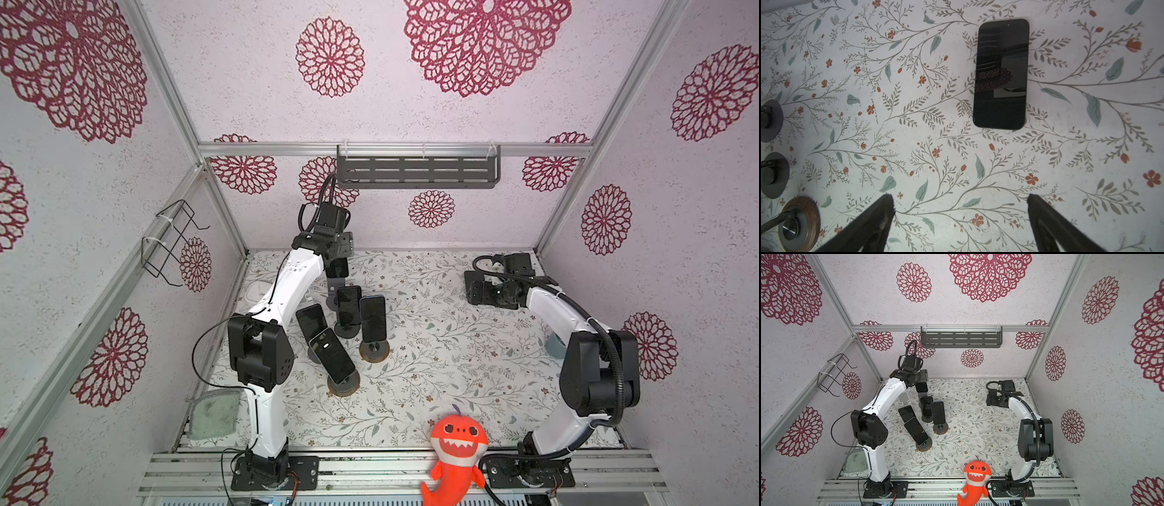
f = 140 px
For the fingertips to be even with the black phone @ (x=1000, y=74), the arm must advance 150 millimetres.
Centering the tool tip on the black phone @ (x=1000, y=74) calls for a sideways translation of 56 millimetres to the right.
